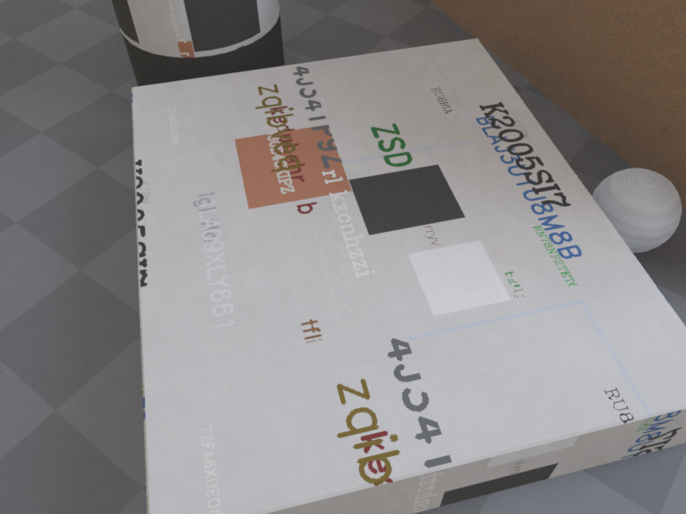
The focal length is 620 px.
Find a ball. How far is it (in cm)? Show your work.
Position in the image: (639, 207)
Opposite edges: (618, 171), (667, 238)
Apparent size = sqrt((667 - 618)**2 + (238 - 171)**2) = 83 px
Real size ~ 3.5 cm
Distance from the camera = focal length * real size / apparent size = 620 * 3.5 / 83 = 26.1 cm
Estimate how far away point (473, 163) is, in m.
0.265
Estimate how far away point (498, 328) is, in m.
0.210
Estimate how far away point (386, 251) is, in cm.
23.3
